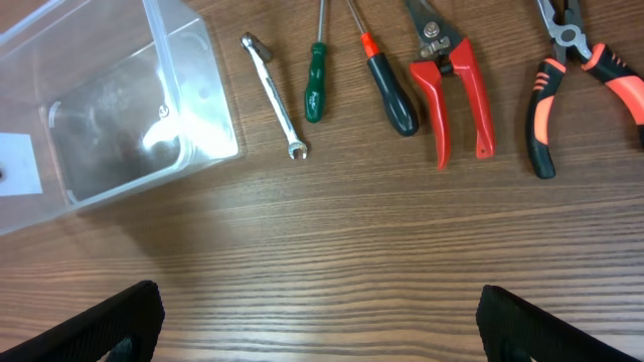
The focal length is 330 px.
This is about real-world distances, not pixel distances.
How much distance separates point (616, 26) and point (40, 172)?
2.169ft

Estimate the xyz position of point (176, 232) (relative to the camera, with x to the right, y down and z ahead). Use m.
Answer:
(-0.170, 0.063, 0.387)

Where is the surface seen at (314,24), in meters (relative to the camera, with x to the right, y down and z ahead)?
(-0.004, -0.152, 0.317)

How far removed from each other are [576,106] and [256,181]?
292mm

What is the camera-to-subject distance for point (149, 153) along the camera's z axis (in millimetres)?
393

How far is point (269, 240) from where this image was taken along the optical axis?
1.143 ft

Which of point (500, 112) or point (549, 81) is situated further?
point (500, 112)

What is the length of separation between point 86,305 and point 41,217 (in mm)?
142

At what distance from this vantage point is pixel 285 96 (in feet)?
1.09

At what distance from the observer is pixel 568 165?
0.26m

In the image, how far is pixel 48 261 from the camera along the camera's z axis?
0.46 m

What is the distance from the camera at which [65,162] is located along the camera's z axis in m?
0.44

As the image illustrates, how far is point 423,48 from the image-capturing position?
0.913 ft

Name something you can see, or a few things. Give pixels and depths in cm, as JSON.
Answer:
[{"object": "silver wrench", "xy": [274, 96], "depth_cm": 32.0}, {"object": "black-and-red screwdriver", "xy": [390, 85], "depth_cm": 28.1}, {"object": "container", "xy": [207, 75], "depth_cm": 33.9}, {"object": "green screwdriver", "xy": [316, 88], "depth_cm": 30.2}]

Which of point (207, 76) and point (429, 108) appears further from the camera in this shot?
point (207, 76)

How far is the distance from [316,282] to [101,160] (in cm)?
32.0

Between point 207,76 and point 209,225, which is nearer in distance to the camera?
point 207,76

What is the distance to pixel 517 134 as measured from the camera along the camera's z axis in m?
0.27
